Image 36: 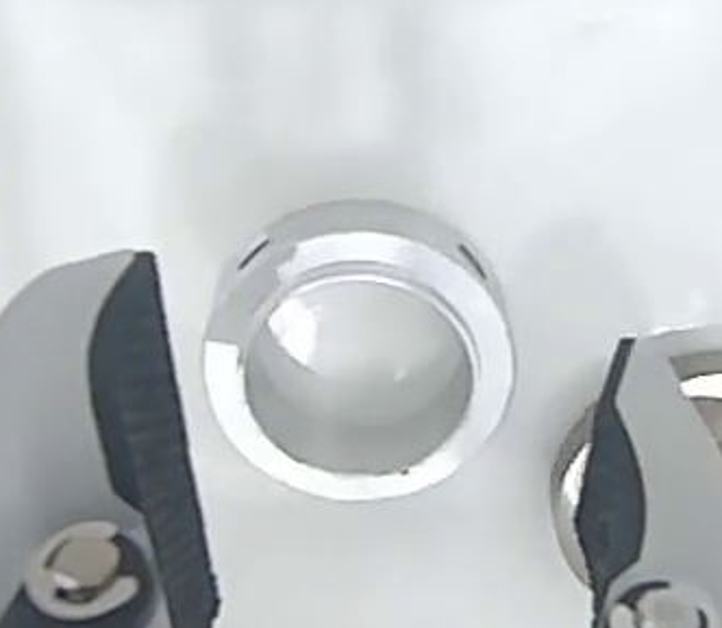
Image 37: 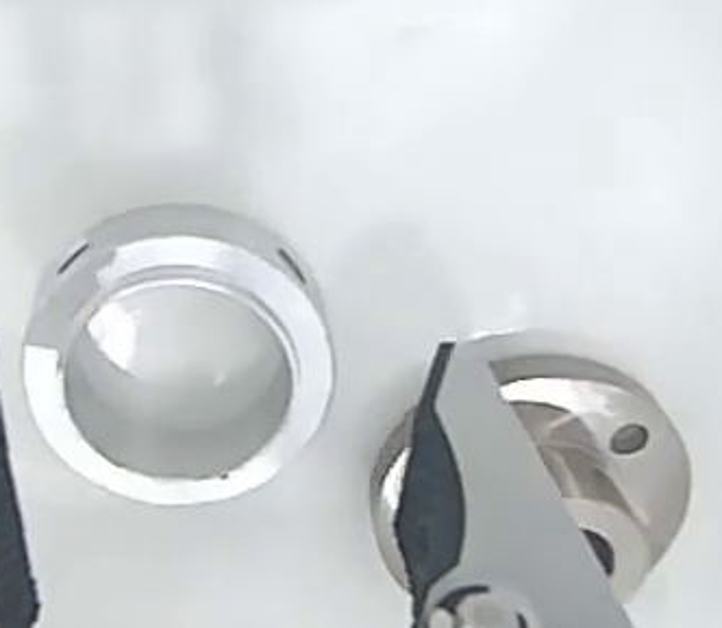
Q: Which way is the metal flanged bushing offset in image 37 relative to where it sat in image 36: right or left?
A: left
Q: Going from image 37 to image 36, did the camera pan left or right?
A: left
